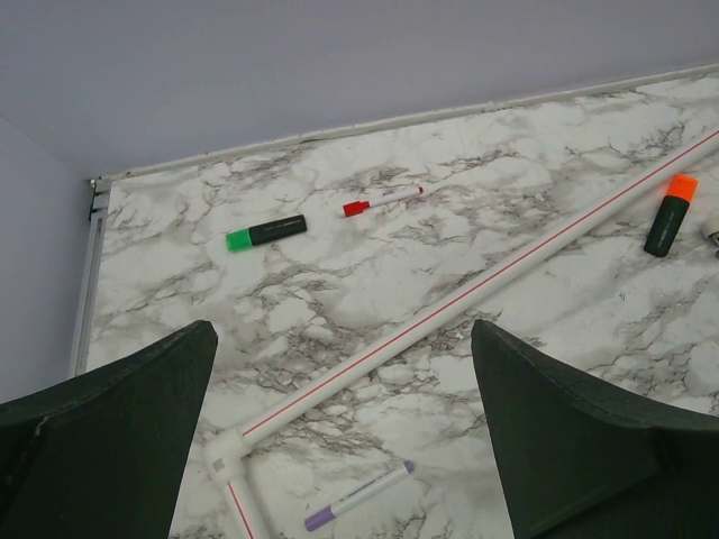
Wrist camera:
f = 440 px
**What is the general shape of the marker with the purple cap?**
Long and thin, like a cylinder

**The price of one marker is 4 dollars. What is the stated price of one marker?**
4 dollars

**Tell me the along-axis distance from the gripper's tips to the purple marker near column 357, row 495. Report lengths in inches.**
1.3 inches.

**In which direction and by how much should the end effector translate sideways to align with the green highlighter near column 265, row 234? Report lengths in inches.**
4.6 inches to the left.

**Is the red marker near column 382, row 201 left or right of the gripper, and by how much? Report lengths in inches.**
1.3 inches to the right.

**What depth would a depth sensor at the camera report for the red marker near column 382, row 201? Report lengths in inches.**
22.4 inches.

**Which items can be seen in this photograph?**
Several markers and highlighters, a long white strip with a red line, and two dark gripper fingers are visible on a marble-patterned surface.

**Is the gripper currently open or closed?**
The gripper is open.

